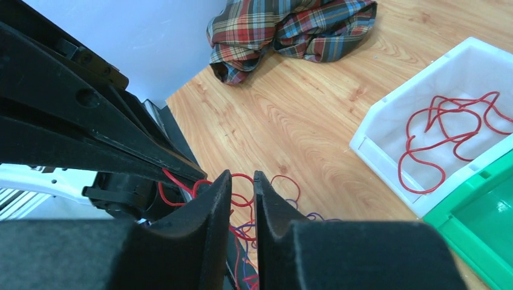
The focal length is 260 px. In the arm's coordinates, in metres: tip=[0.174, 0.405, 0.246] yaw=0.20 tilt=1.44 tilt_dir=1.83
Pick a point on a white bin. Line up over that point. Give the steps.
White bin: at (470, 72)
Going straight down, the gripper lands at: (319, 249)
Offset right in the image ~ 0.219 m
Offset up in the image ~ 0.182 m
Image right, in the arm's axes = (cos(yaw), sin(yaw)) = (cos(0.20), sin(0.20)) = (0.980, 0.199)
Image up, in the arm's axes = (-sin(yaw), cos(yaw)) = (-0.199, 0.980)
Move = offset right * image right + offset up * image up = 0.219 * (0.980, 0.199) + 0.182 * (-0.199, 0.980) = (0.178, 0.222) m
Target = tip + move = (0.174, 0.405) + (0.178, 0.222) = (0.352, 0.627) m
Distance to move = sqrt(0.178**2 + 0.222**2) = 0.285 m
Lined up to begin with (within 0.02 m)? 0.285 >= 0.02, so no
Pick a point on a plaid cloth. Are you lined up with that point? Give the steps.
Plaid cloth: at (312, 29)
Going straight down, the gripper lands at: (319, 249)
Offset right in the image ~ 0.044 m, after correcting for the viewing angle (in raw pixels, the point is left of the landing spot)
Offset up in the image ~ 0.351 m
Image right, in the arm's axes = (cos(yaw), sin(yaw)) = (cos(0.20), sin(0.20)) = (0.980, 0.199)
Image up, in the arm's axes = (-sin(yaw), cos(yaw)) = (-0.199, 0.980)
Move = offset right * image right + offset up * image up = 0.044 * (0.980, 0.199) + 0.351 * (-0.199, 0.980) = (-0.027, 0.353) m
Target = tip + move = (0.174, 0.405) + (-0.027, 0.353) = (0.147, 0.758) m
Distance to move = sqrt((-0.027)**2 + 0.353**2) = 0.354 m
Lined up (within 0.02 m)? 0.354 >= 0.02, so no
